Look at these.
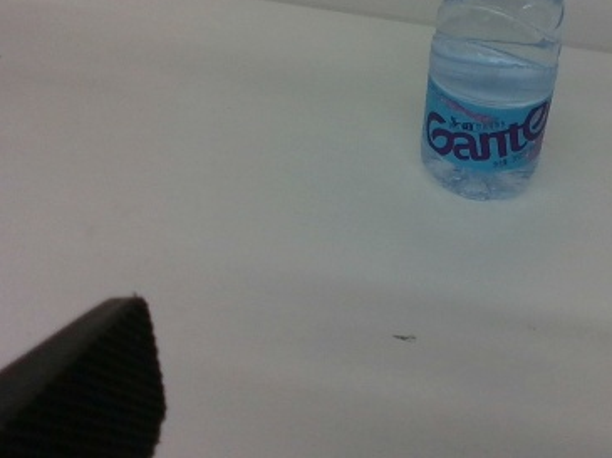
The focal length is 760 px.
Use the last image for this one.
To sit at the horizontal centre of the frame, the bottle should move left.
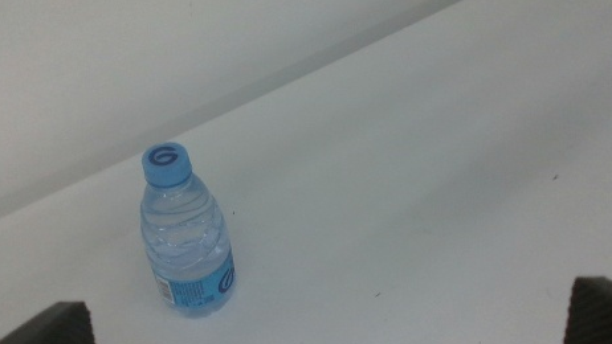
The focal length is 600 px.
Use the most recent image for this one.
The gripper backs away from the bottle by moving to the right.
